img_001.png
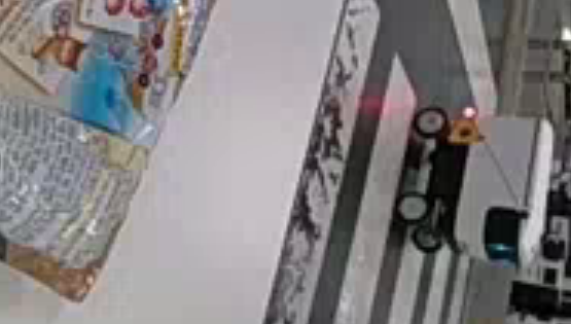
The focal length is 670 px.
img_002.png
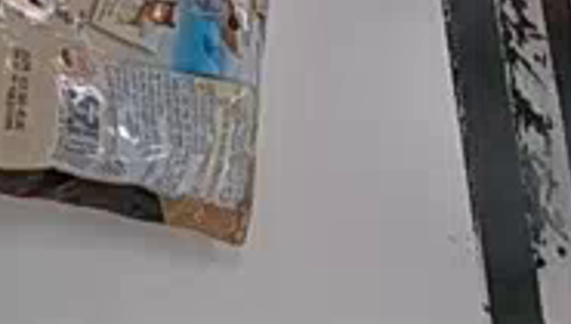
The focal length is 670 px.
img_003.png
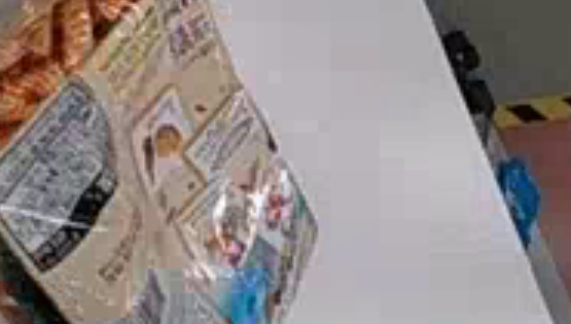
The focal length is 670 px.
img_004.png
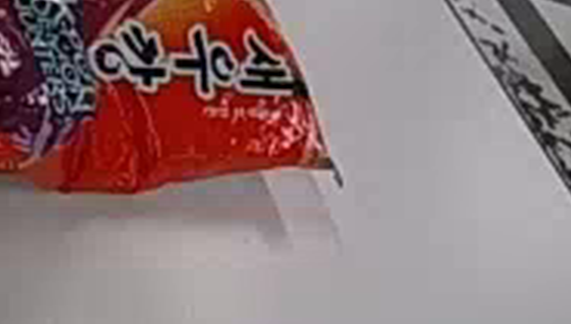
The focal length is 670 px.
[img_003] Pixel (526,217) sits 2.5 metres from the camera.
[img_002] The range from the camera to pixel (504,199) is 2.2 metres.
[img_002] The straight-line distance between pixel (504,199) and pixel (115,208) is 2.1 metres.
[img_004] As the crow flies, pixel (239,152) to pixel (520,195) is 0.3 metres.
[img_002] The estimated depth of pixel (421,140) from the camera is 0.5 metres.
